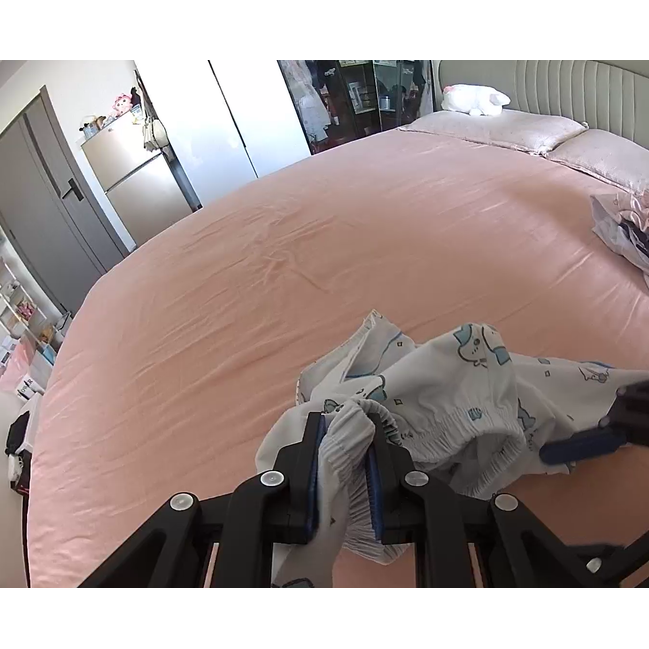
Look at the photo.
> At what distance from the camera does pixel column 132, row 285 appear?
68.0 centimeters
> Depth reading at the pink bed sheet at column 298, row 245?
51.0 centimeters
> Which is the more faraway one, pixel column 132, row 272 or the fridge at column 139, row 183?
The fridge at column 139, row 183
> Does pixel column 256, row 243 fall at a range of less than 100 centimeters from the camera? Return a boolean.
True
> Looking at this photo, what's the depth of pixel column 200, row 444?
27.5 centimeters
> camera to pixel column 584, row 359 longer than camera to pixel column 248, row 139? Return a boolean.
False
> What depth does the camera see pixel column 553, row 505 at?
13.7 centimeters
